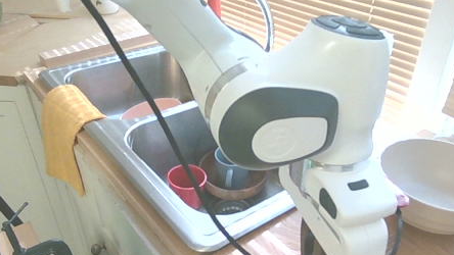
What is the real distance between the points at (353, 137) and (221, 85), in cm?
13.8
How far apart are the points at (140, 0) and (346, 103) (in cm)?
20.7
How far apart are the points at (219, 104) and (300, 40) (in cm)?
9.2
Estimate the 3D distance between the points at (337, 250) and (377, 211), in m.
0.070
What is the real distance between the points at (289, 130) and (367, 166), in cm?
12.3
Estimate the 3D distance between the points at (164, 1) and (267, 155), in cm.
17.1
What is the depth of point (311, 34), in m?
0.354
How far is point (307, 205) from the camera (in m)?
0.496
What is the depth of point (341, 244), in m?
0.426
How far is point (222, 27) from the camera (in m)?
0.420
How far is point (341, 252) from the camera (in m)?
0.429
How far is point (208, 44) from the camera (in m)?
0.417
